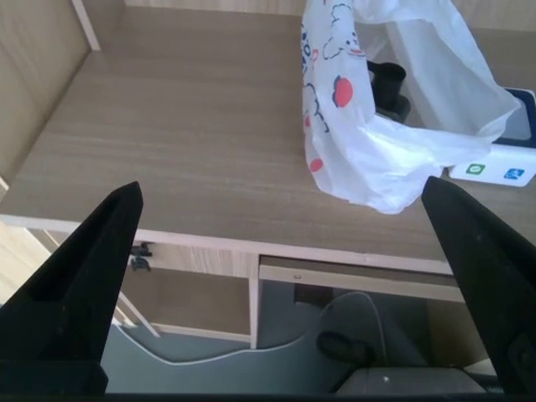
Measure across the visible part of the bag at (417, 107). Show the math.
Actual span ≈ 22.3 cm
Edges: (303, 107), (517, 107)
Span in pixels = 517 − 303 = 214 px
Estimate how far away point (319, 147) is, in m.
0.409
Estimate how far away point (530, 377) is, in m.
0.078
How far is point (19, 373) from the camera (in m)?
0.063
